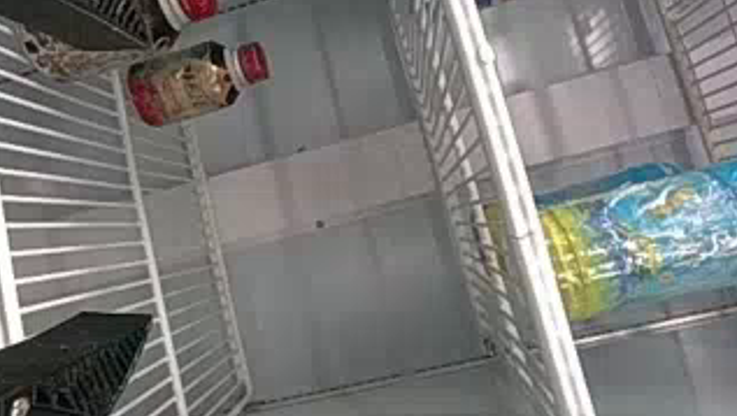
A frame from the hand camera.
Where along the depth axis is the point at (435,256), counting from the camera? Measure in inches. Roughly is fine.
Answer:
24 inches
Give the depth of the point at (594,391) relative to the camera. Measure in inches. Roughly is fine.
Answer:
17 inches
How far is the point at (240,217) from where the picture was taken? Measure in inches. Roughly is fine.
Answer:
24 inches
